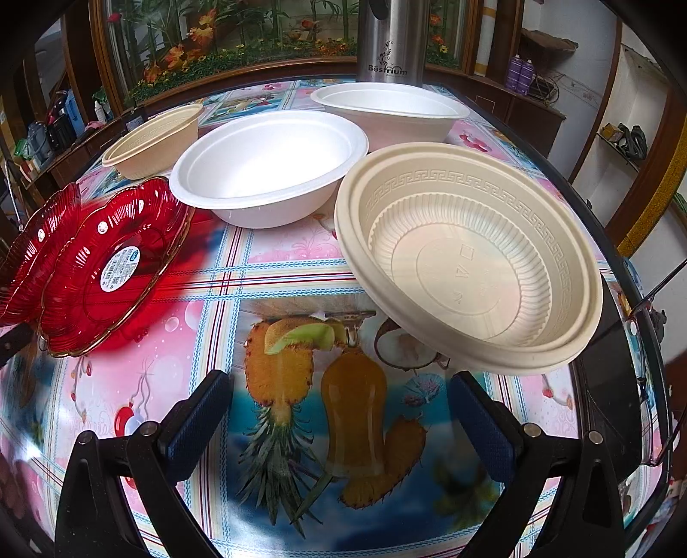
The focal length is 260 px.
Of the cream ribbed bowl seen at (467, 262) and the white bowl seen at (270, 163), the camera is farther from the white bowl.
Judging by eye, the spot at (211, 128) is 289 mm from the camera.
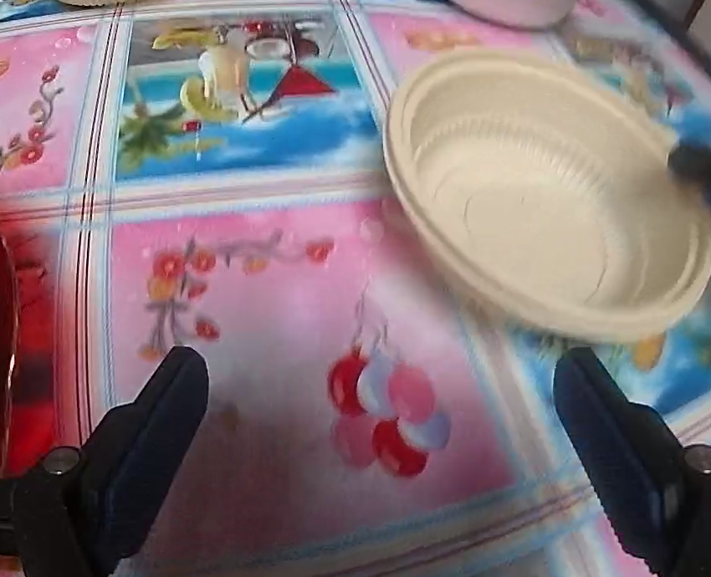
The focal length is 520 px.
Of the tablecloth seen at (250, 285) and the beige bowl seen at (551, 193), the camera is farther from the beige bowl.
Judging by eye, the spot at (176, 161) is 208 mm from the camera.
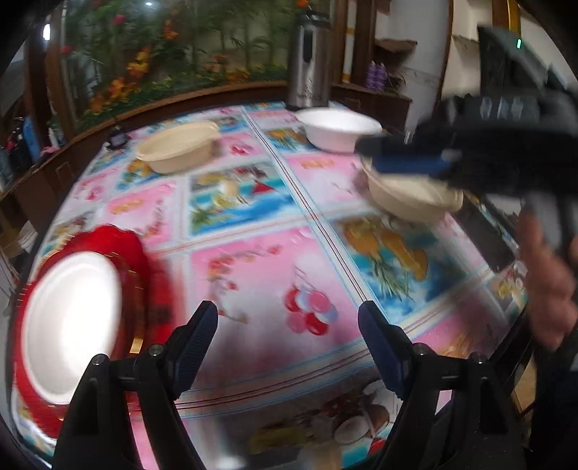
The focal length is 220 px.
Of the pink fruit-print tablecloth seen at (252, 274) and the spot at (277, 347), the camera is farther from the pink fruit-print tablecloth seen at (252, 274).
Judging by eye, the spot at (452, 272) is 194 mm from the camera.
